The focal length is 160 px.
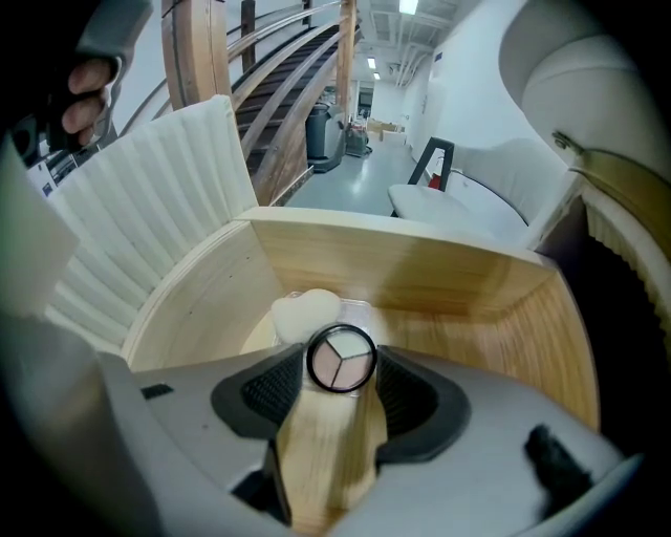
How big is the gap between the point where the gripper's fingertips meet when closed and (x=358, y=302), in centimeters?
6.1

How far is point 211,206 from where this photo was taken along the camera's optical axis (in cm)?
7.6

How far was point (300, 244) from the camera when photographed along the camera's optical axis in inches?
4.19

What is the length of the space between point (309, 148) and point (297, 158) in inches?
14.20

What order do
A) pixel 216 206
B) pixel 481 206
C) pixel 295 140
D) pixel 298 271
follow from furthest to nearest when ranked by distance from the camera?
pixel 295 140, pixel 481 206, pixel 298 271, pixel 216 206

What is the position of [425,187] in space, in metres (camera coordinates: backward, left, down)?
(-0.566, -0.347, -0.335)

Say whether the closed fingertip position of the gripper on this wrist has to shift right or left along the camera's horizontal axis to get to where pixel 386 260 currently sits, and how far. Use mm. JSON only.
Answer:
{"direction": "right", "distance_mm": 38}

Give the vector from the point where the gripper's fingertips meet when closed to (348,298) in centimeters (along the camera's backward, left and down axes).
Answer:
(-5.1, -1.5, -2.3)

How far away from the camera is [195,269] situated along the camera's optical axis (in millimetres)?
74

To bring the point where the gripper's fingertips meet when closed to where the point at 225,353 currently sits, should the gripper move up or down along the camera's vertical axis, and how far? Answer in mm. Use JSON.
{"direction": "down", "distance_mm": 26}

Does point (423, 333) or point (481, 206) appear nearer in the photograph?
point (423, 333)

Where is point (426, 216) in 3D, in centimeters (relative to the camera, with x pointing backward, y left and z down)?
(-42.9, -25.6, -15.6)

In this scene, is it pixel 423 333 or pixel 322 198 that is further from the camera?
pixel 322 198

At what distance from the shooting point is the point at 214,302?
0.092 m

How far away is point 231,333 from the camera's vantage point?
116mm

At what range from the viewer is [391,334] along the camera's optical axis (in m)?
0.148

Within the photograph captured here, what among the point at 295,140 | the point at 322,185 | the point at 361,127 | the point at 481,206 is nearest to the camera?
the point at 481,206

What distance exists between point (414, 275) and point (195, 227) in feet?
0.492

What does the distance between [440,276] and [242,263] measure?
147 millimetres

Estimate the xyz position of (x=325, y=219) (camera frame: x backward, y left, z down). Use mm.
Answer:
(-92, 9, -29)

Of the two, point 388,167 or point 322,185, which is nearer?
point 322,185

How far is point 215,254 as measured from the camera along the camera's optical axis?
0.083 m

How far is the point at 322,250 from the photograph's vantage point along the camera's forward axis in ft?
0.354

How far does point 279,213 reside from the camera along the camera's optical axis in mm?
97

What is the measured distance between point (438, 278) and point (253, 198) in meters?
0.149

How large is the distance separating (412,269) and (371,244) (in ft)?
0.121

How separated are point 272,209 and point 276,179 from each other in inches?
46.17
